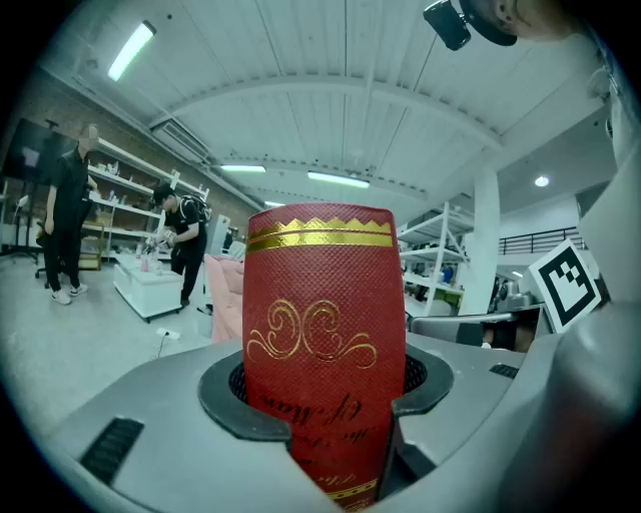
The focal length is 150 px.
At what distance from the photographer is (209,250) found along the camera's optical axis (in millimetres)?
3790

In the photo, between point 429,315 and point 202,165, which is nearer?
point 429,315

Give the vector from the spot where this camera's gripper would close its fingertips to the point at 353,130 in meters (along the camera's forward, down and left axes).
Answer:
(1.684, -1.857, -0.427)

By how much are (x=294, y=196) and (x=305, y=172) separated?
6.701 ft

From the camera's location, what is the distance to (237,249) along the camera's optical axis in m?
4.037

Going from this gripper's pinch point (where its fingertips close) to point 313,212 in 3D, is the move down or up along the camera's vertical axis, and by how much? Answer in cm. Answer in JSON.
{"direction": "up", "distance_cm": 7.4}

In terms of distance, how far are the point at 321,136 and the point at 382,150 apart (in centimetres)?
99.6

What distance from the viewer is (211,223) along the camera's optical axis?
12.642 ft

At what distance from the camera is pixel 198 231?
134.5 cm

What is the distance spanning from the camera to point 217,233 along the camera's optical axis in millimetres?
3963

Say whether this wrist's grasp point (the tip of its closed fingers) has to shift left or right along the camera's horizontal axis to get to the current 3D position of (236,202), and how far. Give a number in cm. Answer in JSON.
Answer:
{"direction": "left", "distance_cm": 306.0}

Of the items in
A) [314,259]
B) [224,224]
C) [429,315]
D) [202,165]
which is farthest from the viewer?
[224,224]

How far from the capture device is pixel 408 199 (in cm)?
325.7

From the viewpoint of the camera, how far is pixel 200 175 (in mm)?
3140

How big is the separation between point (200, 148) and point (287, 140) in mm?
2076

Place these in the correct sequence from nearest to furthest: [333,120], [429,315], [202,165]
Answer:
[429,315] → [333,120] → [202,165]

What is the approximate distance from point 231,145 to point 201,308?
3243 millimetres

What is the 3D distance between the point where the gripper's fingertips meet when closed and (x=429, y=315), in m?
1.851

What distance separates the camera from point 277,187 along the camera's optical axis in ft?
14.681

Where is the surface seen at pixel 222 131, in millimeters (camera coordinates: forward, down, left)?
(2084, -2366, 1892)

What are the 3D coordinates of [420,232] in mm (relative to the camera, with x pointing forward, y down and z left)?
(2351, -403, -1684)

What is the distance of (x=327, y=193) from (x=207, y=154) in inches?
128.45

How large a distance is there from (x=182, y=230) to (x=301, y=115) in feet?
6.942

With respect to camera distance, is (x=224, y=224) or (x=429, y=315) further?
(x=224, y=224)

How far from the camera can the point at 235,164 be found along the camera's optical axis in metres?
2.824

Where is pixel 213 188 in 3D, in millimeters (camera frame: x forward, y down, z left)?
(3699, -1988, 3204)

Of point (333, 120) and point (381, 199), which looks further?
point (381, 199)
